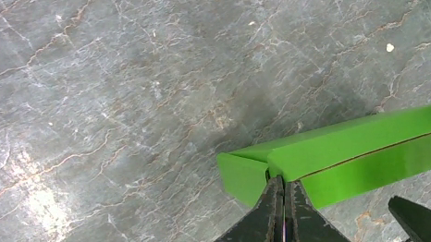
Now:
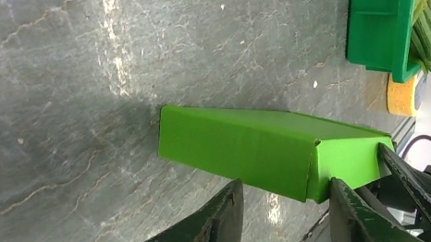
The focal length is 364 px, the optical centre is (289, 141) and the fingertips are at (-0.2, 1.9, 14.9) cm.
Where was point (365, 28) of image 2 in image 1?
out of view
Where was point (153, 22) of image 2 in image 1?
[142, 26]
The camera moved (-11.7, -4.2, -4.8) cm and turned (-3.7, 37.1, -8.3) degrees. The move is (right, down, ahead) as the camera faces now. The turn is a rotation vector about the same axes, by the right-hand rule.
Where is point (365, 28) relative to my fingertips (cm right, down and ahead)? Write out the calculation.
In image 1: out of view, so can't triangulate
Estimated depth ≈ 33.9 cm
Right of the camera = (x − centre x) × depth ÷ focal length = (365 − 289) × 33.9 ÷ 364 = 7.1 cm
Down from the camera = (y − centre y) × depth ÷ focal length = (28 − 141) × 33.9 ÷ 364 = -10.5 cm
Offset = (right, down, depth) − fingertips = (7.1, -10.5, 33.9) − (-0.2, 1.9, 14.9) = (7.3, -12.4, 19.0) cm
Between the fingers? no
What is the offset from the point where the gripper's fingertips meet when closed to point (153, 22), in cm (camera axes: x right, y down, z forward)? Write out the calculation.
In image 1: (142, 26)
Lens distortion: small
With the camera's turn undone = (142, 26) rotated by (3.7, -37.1, 8.3) degrees = (-287, -167)
Parallax in x = -287 − 153 = -440 px
Pixels from centre = -287 − 289 = -576 px
Depth = (focal length × move right − pixels from centre × move ahead) ÷ parallax = (364 × (-11.7) − (-576) × (-4.8)) ÷ (-440) = (-4258.8 − 2764.8) ÷ (-440) = -7023.6 ÷ (-440) = 16.0 cm
Right of the camera = (x − centre x) × depth ÷ focal length = (153 − 289) × 16.0 ÷ 364 = -6.0 cm
Down from the camera = (y − centre y) × depth ÷ focal length = (22 − 141) × 16.0 ÷ 364 = -5.2 cm
Offset = (right, down, depth) − fingertips = (-6.0, -5.2, 16.0) − (-0.2, 1.9, 14.9) = (-5.8, -7.1, 1.1) cm
Between the fingers? no
